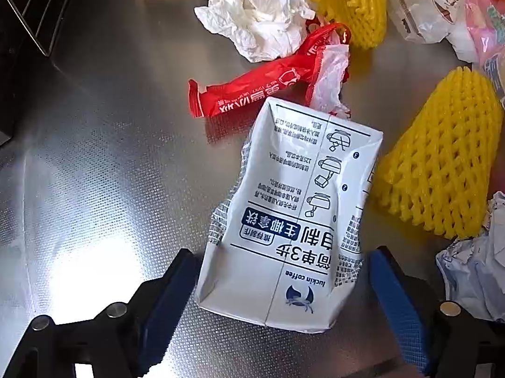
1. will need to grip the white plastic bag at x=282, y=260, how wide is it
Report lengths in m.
Just about 0.052m.
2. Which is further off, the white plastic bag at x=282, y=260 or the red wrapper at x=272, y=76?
I'd go with the red wrapper.
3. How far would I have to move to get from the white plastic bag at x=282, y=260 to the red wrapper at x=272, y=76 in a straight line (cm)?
That's roughly 8.2cm.
